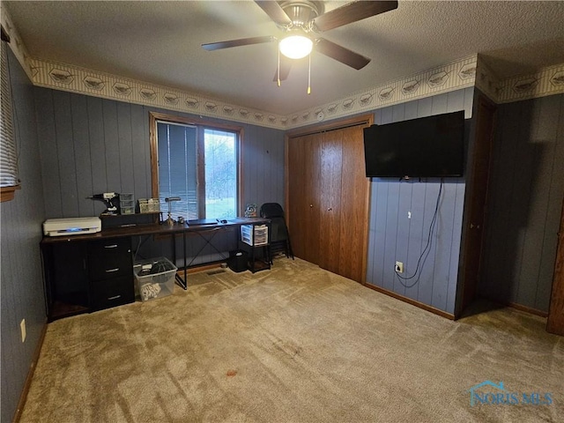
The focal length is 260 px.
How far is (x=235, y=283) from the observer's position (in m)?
3.46

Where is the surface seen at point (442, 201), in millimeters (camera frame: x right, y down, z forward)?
(1638, -103, 2682)

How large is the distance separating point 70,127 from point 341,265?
3711 millimetres

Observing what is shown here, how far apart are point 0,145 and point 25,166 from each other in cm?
80

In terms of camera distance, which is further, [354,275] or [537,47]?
[354,275]

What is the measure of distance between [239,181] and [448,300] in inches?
125

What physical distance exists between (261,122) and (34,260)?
333 cm

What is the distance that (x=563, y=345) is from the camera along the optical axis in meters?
2.23

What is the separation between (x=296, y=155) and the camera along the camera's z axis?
4465 millimetres

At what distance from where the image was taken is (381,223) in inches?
129

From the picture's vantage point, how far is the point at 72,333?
2.30 meters

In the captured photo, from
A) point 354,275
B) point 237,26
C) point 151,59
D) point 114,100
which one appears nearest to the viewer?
point 237,26

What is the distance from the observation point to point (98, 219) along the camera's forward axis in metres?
2.76

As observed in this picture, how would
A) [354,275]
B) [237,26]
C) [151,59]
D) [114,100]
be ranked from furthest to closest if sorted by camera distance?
1. [354,275]
2. [114,100]
3. [151,59]
4. [237,26]

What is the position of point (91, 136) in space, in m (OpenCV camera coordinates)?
(-2.16, -0.85, 2.97)

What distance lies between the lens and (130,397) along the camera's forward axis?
164cm

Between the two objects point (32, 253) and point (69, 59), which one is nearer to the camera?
point (32, 253)

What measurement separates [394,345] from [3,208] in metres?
2.85

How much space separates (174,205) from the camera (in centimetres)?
366

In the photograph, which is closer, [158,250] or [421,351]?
[421,351]

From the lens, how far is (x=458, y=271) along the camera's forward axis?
2633mm

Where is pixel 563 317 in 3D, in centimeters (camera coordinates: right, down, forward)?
(250, 94, 234)

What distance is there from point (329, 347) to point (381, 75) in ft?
9.03
